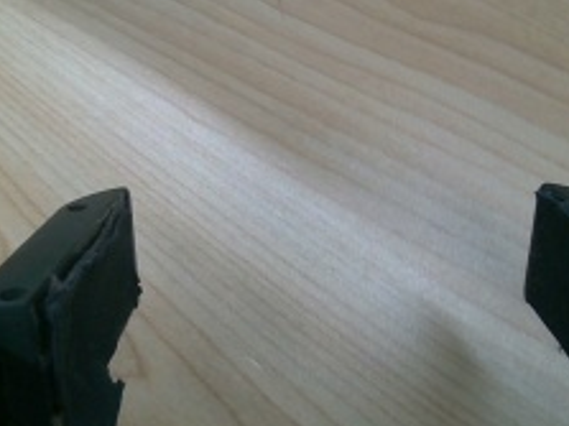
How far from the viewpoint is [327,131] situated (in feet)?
0.47

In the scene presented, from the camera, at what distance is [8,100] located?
143 millimetres

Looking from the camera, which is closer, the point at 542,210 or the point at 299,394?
the point at 542,210

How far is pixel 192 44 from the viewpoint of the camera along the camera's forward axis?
0.15 metres

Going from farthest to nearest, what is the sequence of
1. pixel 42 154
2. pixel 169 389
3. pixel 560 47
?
pixel 560 47
pixel 42 154
pixel 169 389

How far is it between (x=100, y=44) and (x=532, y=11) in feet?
0.42

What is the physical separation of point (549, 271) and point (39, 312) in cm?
7.7

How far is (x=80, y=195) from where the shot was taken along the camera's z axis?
0.435 ft

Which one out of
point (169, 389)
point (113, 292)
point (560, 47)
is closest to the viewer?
point (113, 292)

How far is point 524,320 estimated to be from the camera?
124mm

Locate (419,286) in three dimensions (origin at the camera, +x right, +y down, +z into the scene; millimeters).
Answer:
(30, 16, 126)

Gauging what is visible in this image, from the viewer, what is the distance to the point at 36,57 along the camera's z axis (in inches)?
5.87

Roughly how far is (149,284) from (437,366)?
2.54 inches

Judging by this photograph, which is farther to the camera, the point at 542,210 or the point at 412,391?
the point at 412,391

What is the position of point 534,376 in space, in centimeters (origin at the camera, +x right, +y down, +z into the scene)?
(5.3, 3.4, 11.9)

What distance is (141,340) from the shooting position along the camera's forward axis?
0.390ft

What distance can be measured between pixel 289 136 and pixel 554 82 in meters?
0.08

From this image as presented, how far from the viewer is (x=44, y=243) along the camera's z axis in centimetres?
7.6

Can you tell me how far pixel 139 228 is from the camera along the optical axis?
129 mm

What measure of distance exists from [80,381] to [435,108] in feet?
0.37

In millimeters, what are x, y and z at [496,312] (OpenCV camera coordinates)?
(47, 22, 124)

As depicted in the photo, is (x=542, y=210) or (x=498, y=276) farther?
(x=498, y=276)

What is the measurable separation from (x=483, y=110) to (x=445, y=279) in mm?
50
